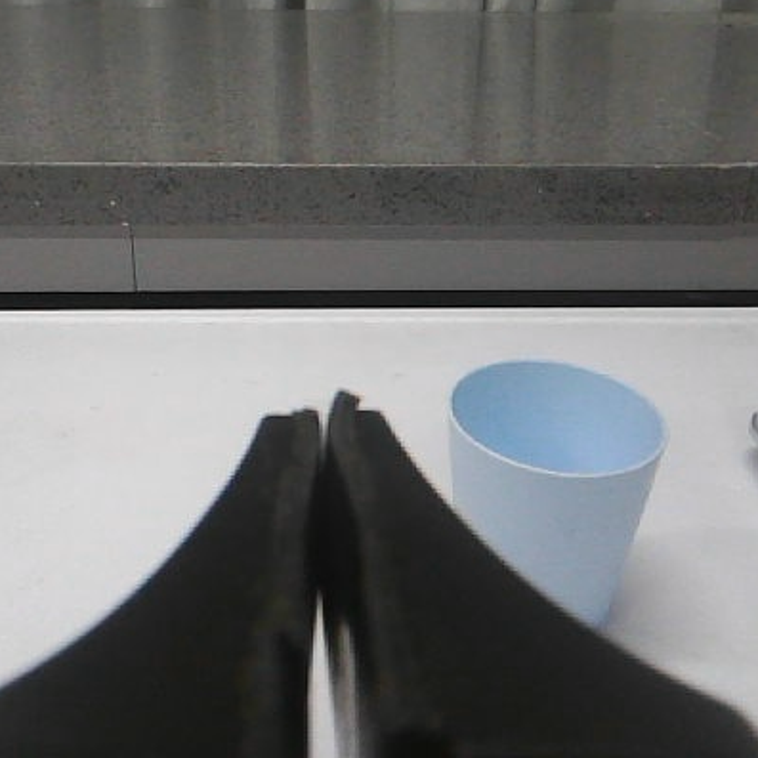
Prompt: side-to-side offset of the cup from fingertips
Round it.
Response: Maybe 0.10 metres right.

Prompt: What advance is still needed to bring the fingertips level with the cup? Round it.
Response: It's 0.23 metres.

